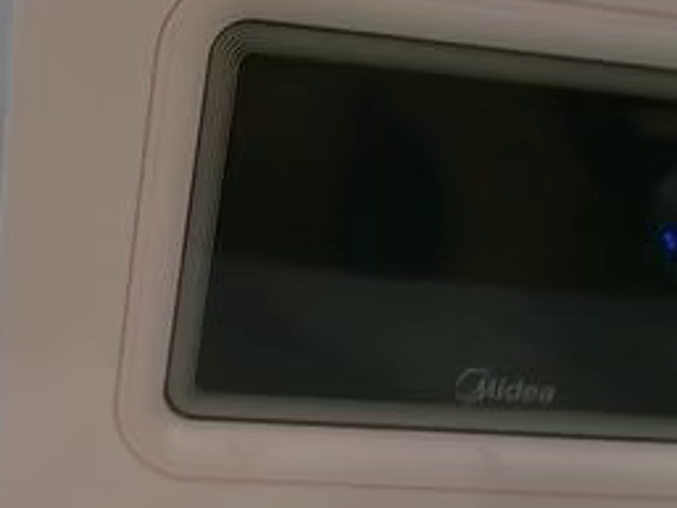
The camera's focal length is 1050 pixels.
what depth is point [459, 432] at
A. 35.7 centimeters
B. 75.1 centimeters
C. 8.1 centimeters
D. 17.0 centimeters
A
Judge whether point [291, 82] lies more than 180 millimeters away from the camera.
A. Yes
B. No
A
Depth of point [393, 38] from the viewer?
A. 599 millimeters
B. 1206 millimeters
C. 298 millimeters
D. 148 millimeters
C
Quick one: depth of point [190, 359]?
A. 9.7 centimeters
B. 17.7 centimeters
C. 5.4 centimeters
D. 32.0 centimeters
D
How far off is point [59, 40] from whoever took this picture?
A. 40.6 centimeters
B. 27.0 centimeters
B
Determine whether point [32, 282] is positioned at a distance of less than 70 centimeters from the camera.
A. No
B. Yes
B
